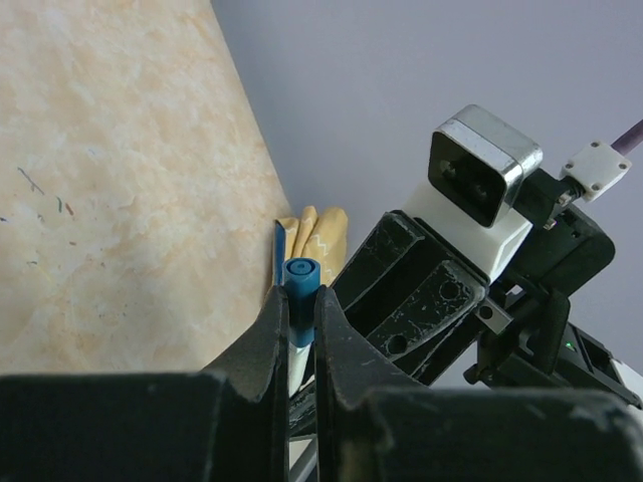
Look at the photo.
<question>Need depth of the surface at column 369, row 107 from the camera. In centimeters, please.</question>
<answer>65.3</answer>
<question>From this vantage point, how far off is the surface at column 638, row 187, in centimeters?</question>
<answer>53.6</answer>
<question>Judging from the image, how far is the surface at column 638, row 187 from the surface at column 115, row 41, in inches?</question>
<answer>24.3</answer>
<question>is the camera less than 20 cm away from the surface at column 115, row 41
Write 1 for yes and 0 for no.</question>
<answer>0</answer>
